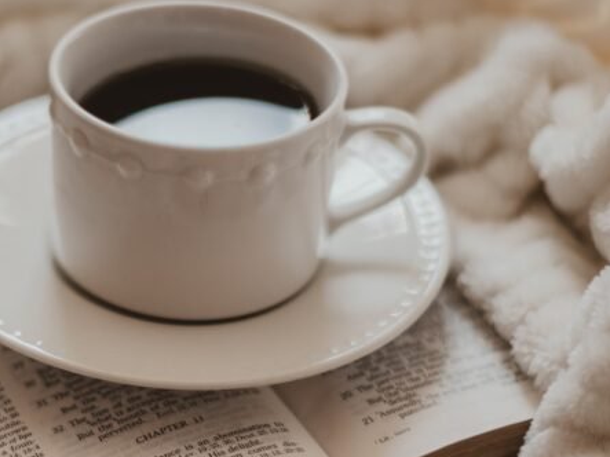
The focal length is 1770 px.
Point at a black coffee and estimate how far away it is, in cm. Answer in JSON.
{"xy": [201, 103], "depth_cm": 53.7}
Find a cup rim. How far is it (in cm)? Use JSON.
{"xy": [207, 4], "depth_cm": 53.6}
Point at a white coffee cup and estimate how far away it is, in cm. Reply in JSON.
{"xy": [197, 192], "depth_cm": 48.5}
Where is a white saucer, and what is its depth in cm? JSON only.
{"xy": [150, 351], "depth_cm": 50.6}
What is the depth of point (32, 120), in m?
0.590
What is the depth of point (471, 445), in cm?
50.0
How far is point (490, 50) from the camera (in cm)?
59.2
